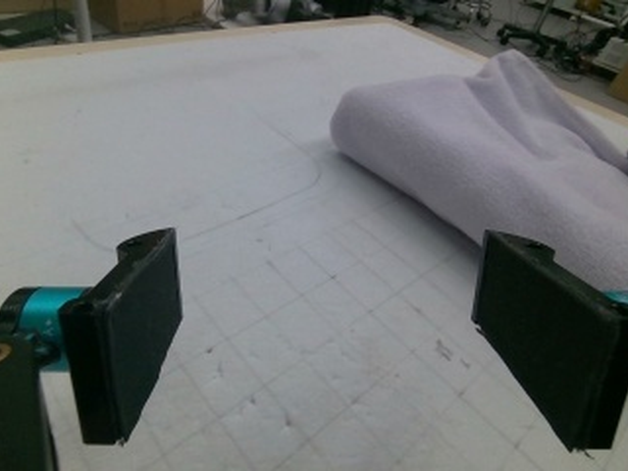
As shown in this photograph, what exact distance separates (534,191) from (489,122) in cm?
8.0

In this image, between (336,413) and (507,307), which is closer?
(507,307)

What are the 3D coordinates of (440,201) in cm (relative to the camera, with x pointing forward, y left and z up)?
(23.6, -6.8, 1.9)

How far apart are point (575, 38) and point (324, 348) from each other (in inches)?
150.78

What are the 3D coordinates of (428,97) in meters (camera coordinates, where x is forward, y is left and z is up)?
(0.266, -0.070, 0.085)

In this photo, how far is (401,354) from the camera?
0.18m

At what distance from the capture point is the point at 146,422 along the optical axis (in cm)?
13.4

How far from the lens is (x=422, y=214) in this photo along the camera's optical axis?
0.826 feet

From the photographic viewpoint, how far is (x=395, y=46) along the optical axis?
19.45 inches

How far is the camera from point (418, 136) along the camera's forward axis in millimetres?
238

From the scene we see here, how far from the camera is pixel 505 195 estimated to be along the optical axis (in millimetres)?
215

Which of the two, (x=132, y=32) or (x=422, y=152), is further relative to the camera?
(x=132, y=32)

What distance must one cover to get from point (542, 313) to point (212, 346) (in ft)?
0.38

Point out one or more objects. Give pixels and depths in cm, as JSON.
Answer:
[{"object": "towel", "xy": [507, 167], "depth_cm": 21.9}]

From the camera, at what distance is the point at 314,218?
23.0 cm

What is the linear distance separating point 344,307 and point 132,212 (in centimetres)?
11.3

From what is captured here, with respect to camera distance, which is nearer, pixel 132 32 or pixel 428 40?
pixel 428 40

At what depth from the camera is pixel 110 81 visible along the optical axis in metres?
0.30
